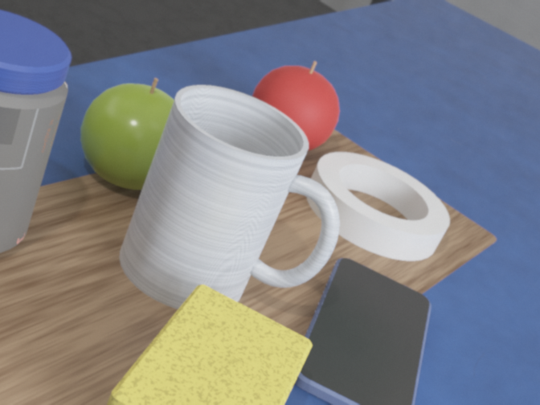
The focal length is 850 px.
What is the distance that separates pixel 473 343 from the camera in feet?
1.86

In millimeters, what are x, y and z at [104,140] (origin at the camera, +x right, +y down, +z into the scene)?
(-102, -39, 526)

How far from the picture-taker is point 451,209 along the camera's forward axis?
739 mm

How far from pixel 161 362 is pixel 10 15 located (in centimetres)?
19.8

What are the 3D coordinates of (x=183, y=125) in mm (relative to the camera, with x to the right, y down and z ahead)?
(-44, -40, 437)

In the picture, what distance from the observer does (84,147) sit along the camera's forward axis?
54.2 centimetres

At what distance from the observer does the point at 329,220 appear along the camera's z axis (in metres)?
0.46

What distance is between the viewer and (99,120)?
1.735 ft

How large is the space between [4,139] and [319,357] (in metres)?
0.20

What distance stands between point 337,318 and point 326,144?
10.75 inches

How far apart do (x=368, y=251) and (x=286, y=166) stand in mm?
191

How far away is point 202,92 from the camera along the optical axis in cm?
48.1

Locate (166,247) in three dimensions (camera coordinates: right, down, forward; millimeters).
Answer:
(-56, 24, 460)

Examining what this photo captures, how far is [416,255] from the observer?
0.63m

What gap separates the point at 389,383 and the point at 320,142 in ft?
0.87

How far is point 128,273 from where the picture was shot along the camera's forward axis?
0.48 m

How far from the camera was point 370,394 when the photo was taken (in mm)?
462
